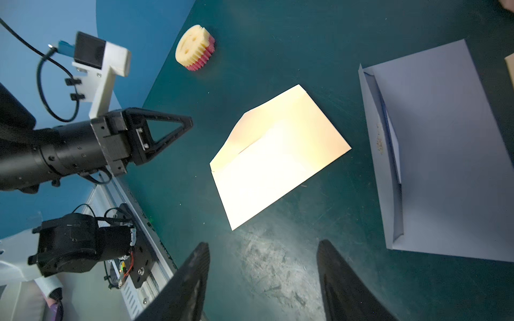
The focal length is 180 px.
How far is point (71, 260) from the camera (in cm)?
30.1
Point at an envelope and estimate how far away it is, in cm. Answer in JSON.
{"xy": [278, 155], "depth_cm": 29.4}
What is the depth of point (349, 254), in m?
0.215
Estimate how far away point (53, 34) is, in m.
0.422
